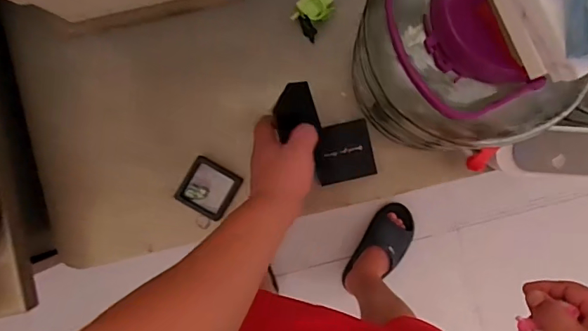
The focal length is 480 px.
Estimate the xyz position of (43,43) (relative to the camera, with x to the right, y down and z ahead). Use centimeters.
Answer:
(-32.0, -15.9, 65.9)

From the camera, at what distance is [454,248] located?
1304mm

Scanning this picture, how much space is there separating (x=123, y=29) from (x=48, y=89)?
0.419ft

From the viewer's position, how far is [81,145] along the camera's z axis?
71.2cm

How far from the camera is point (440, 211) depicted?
1.302m

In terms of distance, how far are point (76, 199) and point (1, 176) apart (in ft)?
0.364

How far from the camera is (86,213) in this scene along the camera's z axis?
718 mm

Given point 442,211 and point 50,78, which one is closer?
point 50,78

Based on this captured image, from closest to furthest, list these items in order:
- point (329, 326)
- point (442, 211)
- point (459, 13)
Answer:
point (459, 13), point (329, 326), point (442, 211)

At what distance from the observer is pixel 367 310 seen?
103.7cm

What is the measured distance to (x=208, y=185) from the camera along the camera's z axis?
68.6 centimetres

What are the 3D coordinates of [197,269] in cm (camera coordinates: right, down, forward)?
(-7.6, 8.4, 40.4)

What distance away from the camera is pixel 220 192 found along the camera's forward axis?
0.684m

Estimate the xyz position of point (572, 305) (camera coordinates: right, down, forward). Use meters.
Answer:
(0.249, 0.125, 0.410)

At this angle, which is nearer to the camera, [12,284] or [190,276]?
[190,276]

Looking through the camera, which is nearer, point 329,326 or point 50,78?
point 329,326

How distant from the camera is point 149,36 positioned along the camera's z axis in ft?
2.285

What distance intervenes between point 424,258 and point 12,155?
1.030 metres

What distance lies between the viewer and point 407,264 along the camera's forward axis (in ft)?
4.405

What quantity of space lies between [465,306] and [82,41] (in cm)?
113.0

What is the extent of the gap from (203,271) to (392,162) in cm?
34.8

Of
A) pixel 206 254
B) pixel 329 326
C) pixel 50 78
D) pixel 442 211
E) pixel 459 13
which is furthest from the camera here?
pixel 442 211

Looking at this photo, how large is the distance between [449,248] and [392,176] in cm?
73.8
